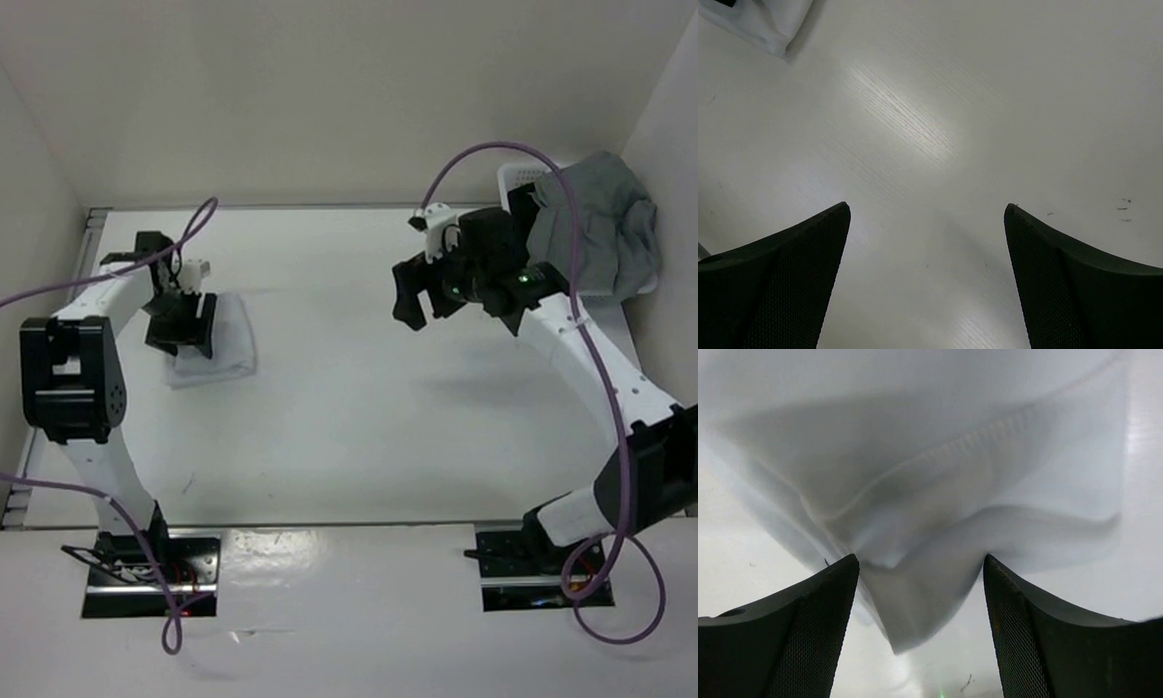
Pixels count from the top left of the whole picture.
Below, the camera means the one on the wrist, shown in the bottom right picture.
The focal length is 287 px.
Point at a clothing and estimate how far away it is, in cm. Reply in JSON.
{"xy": [938, 457], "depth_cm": 14.0}
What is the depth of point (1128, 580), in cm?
23.8
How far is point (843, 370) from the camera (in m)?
0.118
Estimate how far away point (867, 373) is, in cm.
12.0
